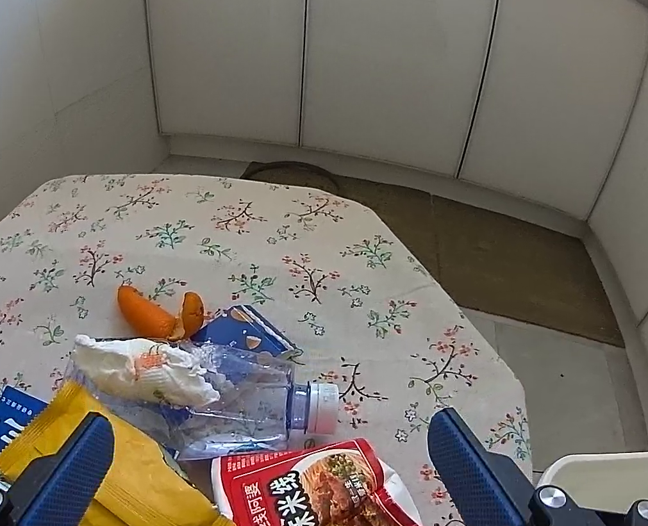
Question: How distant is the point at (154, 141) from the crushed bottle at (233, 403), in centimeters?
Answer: Approximately 95.5 cm.

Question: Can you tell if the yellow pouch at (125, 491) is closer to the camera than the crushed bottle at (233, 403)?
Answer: yes

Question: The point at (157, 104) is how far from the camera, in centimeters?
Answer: I'd say 93.1 cm.

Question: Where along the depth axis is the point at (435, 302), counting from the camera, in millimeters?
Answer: It's roughly 346 mm from the lens.

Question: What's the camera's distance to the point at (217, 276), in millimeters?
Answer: 329 mm, roughly.

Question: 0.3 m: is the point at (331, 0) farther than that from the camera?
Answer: yes

